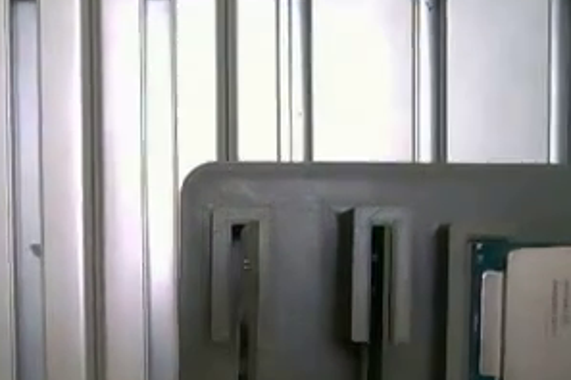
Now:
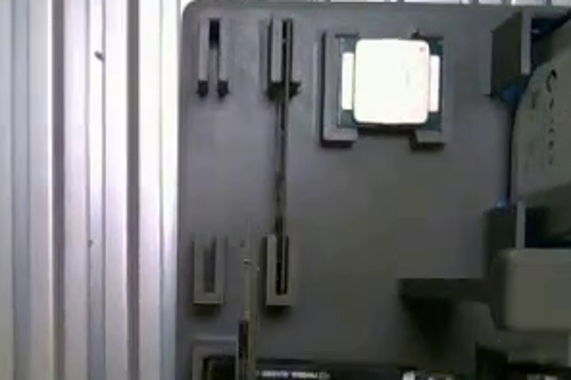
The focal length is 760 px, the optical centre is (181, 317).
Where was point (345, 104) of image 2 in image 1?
[484, 366]
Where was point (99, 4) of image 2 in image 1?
[33, 167]
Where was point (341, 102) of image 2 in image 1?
[477, 362]
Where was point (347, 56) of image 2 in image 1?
[489, 278]
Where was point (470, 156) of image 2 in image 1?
out of view
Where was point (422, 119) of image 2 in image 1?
out of view
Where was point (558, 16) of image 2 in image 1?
out of view
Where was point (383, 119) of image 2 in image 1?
out of view
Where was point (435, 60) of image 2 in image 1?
out of view
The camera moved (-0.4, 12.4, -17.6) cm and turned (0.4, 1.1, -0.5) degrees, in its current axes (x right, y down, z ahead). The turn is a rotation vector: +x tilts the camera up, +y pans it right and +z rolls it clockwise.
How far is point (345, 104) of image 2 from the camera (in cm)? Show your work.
Match in image 1: (484, 366)
Lens distortion: small
Without the rotation = (484, 366) rotated by (-0.4, -1.1, 0.5) degrees = (467, 374)
Shift in y = 374 - 104 = 270 px
Pixels from centre = 374 - 317 = 57 px
Depth = (focal length * move down - pixels from centre * move ahead) / shift = (760 * 12.4 - 57 * (-17.6)) / 270 = (9424 - (-1003.2)) / 270 = 10427.2 / 270 = 38.6 cm
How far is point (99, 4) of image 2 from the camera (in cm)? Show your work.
Match in image 1: (33, 167)
Lens distortion: small
Without the rotation = (33, 167) rotated by (-0.4, -1.1, 0.5) degrees = (19, 171)
Shift in y = 171 - 4 = 167 px
Pixels from centre = 171 - 317 = -146 px
Depth = (focal length * move down - pixels from centre * move ahead) / shift = (760 * 12.4 - (-146) * (-17.6)) / 167 = (9424 - 2569.6) / 167 = 6854.4 / 167 = 41.0 cm
